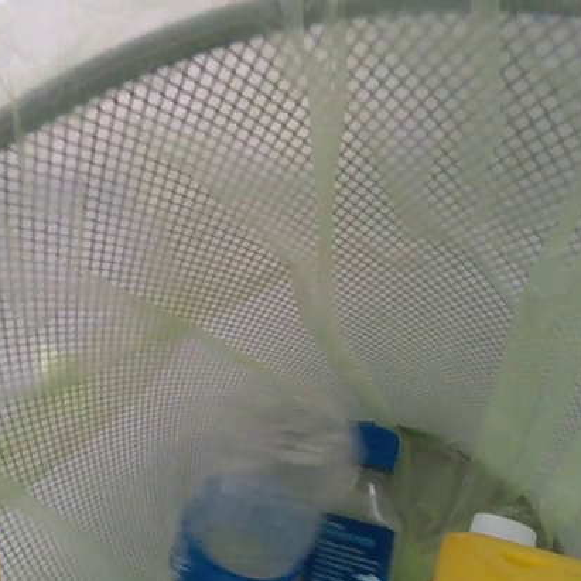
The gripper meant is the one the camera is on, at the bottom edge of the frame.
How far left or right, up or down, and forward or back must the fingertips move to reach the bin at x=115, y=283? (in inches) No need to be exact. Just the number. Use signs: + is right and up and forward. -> [-1, +1, +4]
